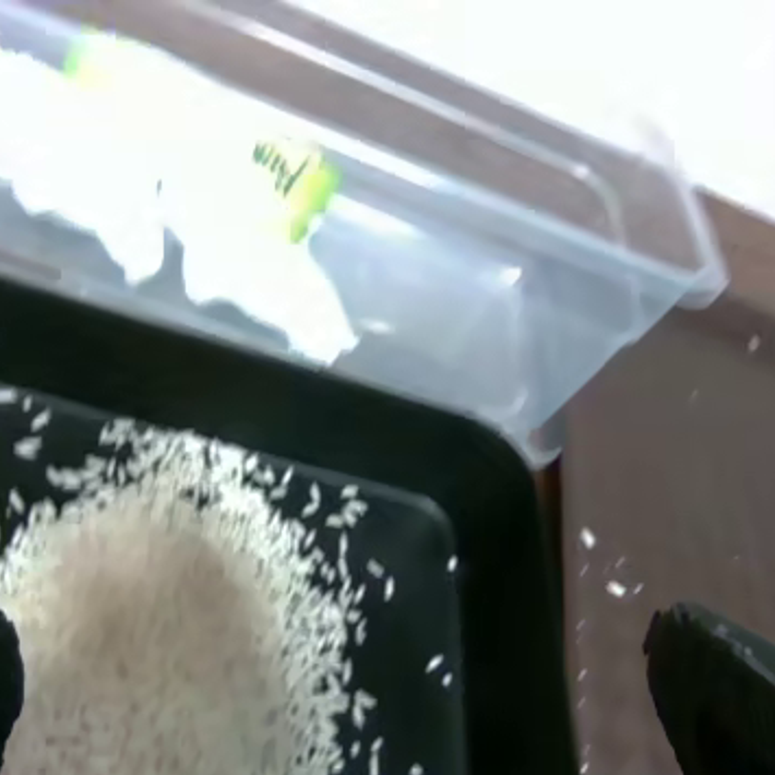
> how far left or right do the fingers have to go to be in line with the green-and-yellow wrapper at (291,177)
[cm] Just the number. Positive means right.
-1.7
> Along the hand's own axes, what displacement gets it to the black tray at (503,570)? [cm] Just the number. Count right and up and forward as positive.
(5.9, -8.6, 11.7)
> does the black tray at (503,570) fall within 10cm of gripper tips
nope
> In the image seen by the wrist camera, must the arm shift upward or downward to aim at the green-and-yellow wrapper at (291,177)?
up
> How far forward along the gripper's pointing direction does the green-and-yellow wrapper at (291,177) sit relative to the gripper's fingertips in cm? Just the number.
25.2
